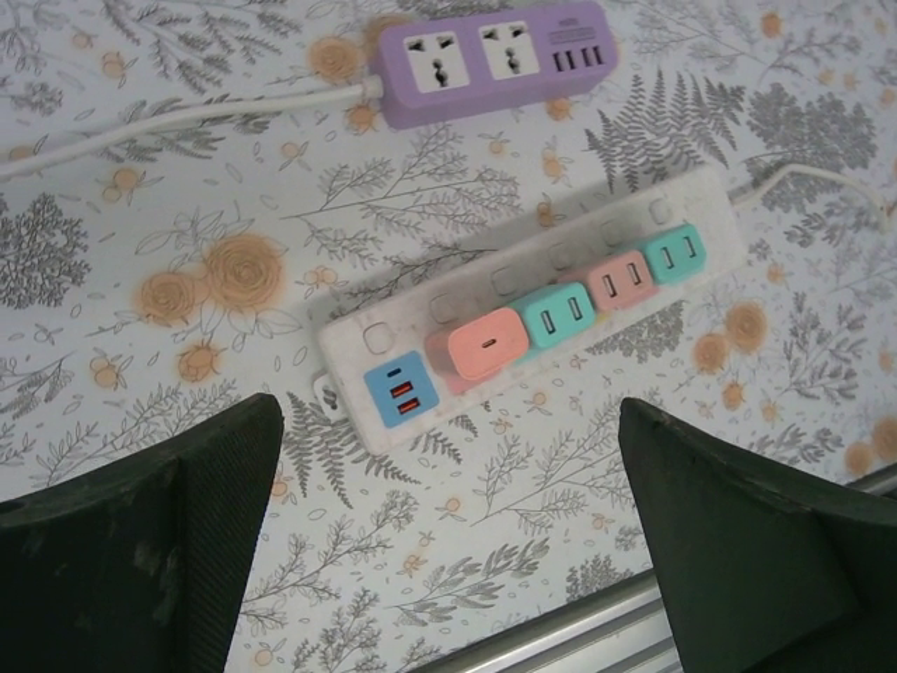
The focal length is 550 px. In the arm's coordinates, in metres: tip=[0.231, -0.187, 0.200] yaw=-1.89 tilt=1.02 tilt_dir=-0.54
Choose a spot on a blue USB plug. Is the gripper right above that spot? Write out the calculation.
Blue USB plug: at (400, 397)
Going straight down, the gripper lands at: (354, 402)
Error right in the picture ≈ 0.024 m
Error up in the picture ≈ 0.003 m
Picture right, in the arm's axes = (cos(yaw), sin(yaw)) = (cos(-1.89), sin(-1.89)) = (-0.314, -0.949)
Picture up, in the arm's axes = (-sin(yaw), cos(yaw)) = (0.949, -0.314)
Move = error right × picture right + error up × picture up = 0.024 × (-0.314, -0.949) + 0.003 × (0.949, -0.314) = (-0.005, -0.024) m
Goal = tip + move = (0.231, -0.187) + (-0.005, -0.024) = (0.226, -0.211) m
Distance to move = √((-0.005)² + (-0.024)²) = 0.025 m
Lined up (within 0.02 m)? 0.025 ≥ 0.02, so no
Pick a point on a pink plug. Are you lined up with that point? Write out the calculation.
Pink plug: at (484, 344)
Going straight down, the gripper lands at: (354, 402)
Error right in the picture ≈ 0.059 m
Error up in the picture ≈ 0.030 m
Picture right, in the arm's axes = (cos(yaw), sin(yaw)) = (cos(-1.89), sin(-1.89)) = (-0.314, -0.949)
Picture up, in the arm's axes = (-sin(yaw), cos(yaw)) = (0.949, -0.314)
Move = error right × picture right + error up × picture up = 0.059 × (-0.314, -0.949) + 0.030 × (0.949, -0.314) = (0.010, -0.065) m
Goal = tip + move = (0.231, -0.187) + (0.010, -0.065) = (0.241, -0.252) m
Distance to move = √(0.010² + (-0.065)²) = 0.066 m
Lined up (within 0.02 m)? 0.066 ≥ 0.02, so no
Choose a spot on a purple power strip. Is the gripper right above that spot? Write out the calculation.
Purple power strip: at (498, 49)
Going straight down, the gripper lands at: (354, 402)
Error right in the picture ≈ 0.082 m
Error up in the picture ≈ 0.215 m
Picture right, in the arm's axes = (cos(yaw), sin(yaw)) = (cos(-1.89), sin(-1.89)) = (-0.314, -0.949)
Picture up, in the arm's axes = (-sin(yaw), cos(yaw)) = (0.949, -0.314)
Move = error right × picture right + error up × picture up = 0.082 × (-0.314, -0.949) + 0.215 × (0.949, -0.314) = (0.178, -0.145) m
Goal = tip + move = (0.231, -0.187) + (0.178, -0.145) = (0.409, -0.332) m
Distance to move = √(0.178² + (-0.145)²) = 0.230 m
Lined up (within 0.02 m)? 0.230 ≥ 0.02, so no
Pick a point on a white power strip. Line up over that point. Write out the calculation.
White power strip: at (562, 257)
Going straight down, the gripper lands at: (354, 402)
Error right in the picture ≈ 0.126 m
Error up in the picture ≈ 0.089 m
Picture right, in the arm's axes = (cos(yaw), sin(yaw)) = (cos(-1.89), sin(-1.89)) = (-0.314, -0.949)
Picture up, in the arm's axes = (-sin(yaw), cos(yaw)) = (0.949, -0.314)
Move = error right × picture right + error up × picture up = 0.126 × (-0.314, -0.949) + 0.089 × (0.949, -0.314) = (0.045, -0.148) m
Goal = tip + move = (0.231, -0.187) + (0.045, -0.148) = (0.276, -0.335) m
Distance to move = √(0.045² + (-0.148)²) = 0.155 m
Lined up already (within 0.02 m)? 0.155 ≥ 0.02, so no
